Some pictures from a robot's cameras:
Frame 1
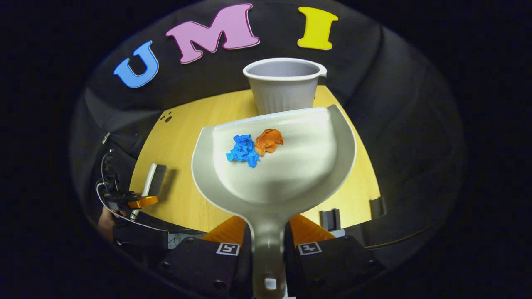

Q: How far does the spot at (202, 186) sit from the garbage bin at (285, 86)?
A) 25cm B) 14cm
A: A
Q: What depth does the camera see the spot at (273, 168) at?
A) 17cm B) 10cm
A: A
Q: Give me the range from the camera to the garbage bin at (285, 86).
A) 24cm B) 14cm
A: A
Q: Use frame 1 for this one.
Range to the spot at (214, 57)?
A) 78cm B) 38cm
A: B
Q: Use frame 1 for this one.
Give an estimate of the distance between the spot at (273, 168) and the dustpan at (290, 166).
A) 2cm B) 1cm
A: A
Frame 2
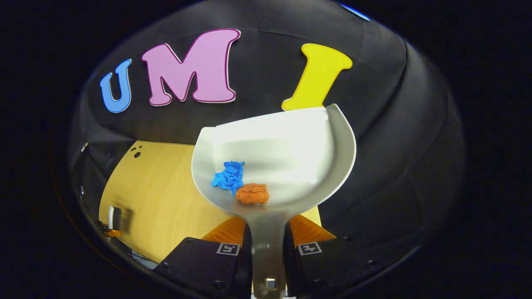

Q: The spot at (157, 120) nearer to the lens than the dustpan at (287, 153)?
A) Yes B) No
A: B
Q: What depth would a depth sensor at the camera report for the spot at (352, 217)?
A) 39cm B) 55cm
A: B
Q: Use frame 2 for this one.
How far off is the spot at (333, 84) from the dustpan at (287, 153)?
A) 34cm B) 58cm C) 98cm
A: A
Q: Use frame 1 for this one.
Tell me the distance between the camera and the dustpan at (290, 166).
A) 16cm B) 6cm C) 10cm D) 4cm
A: A
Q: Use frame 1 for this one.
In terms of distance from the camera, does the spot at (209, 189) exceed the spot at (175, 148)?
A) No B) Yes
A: A
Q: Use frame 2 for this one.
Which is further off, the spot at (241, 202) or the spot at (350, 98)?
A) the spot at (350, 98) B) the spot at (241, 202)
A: A
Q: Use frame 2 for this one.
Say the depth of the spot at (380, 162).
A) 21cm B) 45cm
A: B
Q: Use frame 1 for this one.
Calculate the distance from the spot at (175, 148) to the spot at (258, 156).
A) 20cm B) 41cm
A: B
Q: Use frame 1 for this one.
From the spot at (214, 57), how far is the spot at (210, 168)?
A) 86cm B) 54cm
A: B
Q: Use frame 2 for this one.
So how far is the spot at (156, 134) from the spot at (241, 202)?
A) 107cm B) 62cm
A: B
